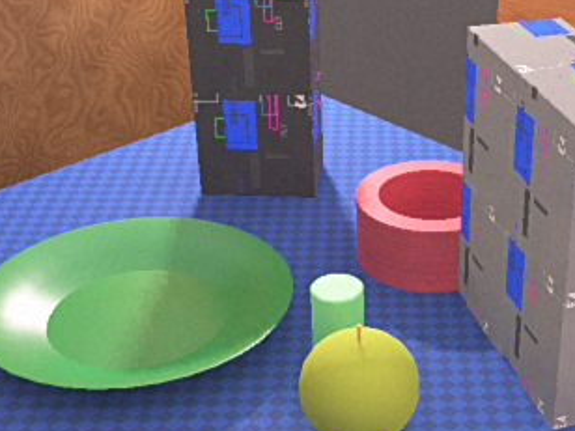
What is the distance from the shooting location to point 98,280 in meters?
0.799

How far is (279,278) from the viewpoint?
29.96 inches

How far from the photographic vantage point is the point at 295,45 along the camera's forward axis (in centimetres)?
84.0

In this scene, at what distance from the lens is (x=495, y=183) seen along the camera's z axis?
2.199 ft

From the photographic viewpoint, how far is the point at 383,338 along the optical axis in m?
0.626

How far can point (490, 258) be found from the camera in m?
0.698

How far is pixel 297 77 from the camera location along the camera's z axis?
85.2 cm

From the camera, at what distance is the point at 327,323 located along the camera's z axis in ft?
2.189

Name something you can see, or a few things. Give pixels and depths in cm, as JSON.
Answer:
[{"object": "plate", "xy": [129, 303], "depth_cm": 77.3}, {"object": "box", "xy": [256, 81], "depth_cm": 85.8}]
